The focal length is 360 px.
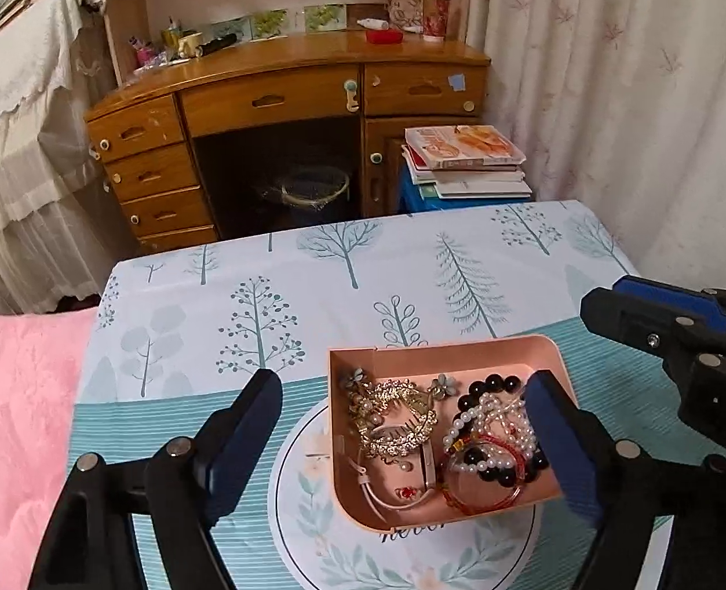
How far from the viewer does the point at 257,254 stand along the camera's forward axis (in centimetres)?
39.3

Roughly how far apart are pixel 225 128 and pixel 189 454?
989 millimetres

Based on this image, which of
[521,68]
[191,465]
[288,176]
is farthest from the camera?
[288,176]

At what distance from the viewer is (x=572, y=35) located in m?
0.493

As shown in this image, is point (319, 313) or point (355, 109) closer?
point (319, 313)

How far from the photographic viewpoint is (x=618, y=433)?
23.6 cm

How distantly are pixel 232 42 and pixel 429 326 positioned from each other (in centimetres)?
132.6

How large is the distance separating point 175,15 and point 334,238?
1.322 m

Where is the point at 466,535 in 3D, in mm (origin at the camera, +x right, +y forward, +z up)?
(69, 206, -175)

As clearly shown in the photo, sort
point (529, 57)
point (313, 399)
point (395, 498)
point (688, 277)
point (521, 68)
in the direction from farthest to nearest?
1. point (521, 68)
2. point (529, 57)
3. point (688, 277)
4. point (313, 399)
5. point (395, 498)

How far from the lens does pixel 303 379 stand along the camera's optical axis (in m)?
0.296

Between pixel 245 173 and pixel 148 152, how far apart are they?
43.3cm

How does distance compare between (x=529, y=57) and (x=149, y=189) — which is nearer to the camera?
(x=529, y=57)

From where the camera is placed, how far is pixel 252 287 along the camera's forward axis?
363 mm

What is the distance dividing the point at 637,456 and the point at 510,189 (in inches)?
30.36

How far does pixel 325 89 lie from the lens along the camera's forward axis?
31.86 inches

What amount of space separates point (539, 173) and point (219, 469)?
0.887m

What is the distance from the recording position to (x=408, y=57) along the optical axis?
0.756 meters

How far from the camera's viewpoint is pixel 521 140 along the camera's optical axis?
0.785 meters

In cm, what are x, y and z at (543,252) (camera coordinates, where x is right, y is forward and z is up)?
(21.1, 37.7, 4.9)

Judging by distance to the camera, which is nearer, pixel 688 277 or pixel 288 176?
pixel 688 277

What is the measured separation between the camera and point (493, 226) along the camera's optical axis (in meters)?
0.407

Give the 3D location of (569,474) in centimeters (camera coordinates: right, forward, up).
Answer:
(5.3, 7.4, -4.9)
